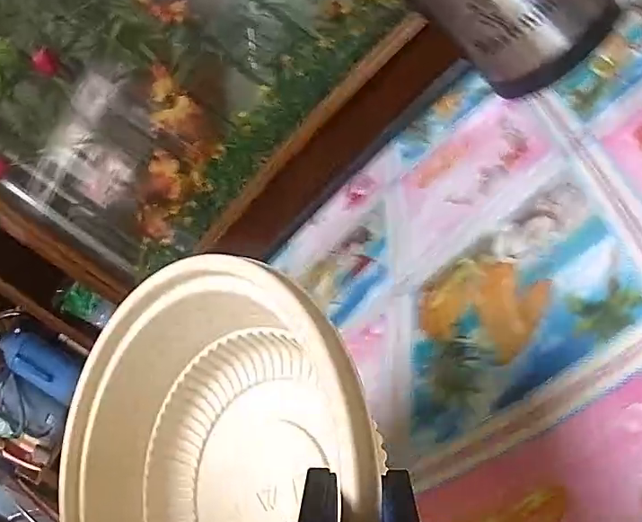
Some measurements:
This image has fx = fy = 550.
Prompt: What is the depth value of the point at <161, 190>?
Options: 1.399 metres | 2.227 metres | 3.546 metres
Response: 1.399 metres

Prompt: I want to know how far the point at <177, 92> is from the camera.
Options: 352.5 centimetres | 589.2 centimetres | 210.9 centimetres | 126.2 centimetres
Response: 126.2 centimetres

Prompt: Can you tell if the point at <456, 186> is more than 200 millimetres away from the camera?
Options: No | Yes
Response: Yes

